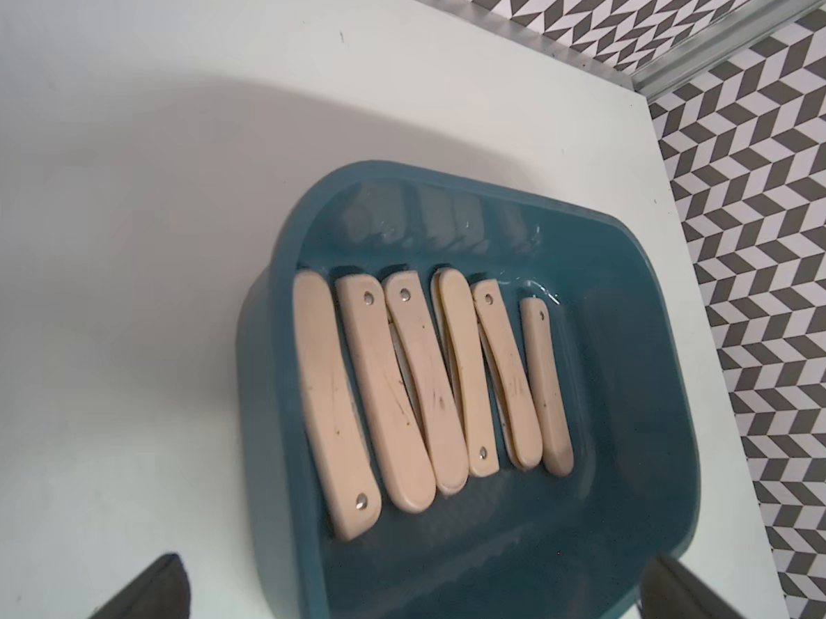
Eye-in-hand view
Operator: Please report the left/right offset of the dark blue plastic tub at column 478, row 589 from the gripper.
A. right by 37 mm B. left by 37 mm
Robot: A.
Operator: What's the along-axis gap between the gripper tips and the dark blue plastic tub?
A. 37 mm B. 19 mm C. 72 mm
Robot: C.
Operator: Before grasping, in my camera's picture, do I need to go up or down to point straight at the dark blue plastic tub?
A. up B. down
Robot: B.
